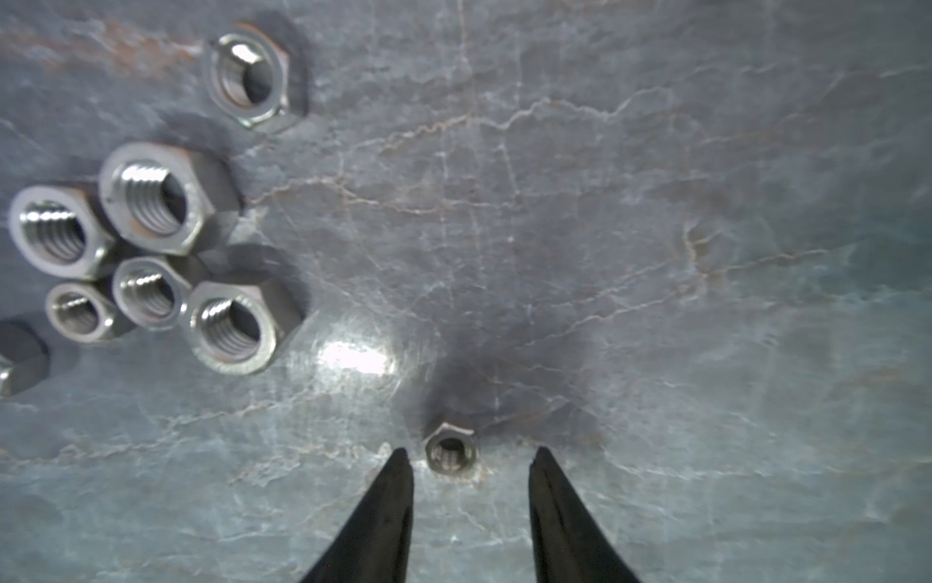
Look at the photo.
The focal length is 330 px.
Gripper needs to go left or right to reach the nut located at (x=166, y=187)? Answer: left
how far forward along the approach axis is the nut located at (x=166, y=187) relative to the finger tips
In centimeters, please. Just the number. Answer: 2.3
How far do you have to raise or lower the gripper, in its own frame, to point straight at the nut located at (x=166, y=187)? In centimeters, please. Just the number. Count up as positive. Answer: 7.1
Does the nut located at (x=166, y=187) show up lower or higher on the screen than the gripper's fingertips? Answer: higher
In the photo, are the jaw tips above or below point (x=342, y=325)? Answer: below
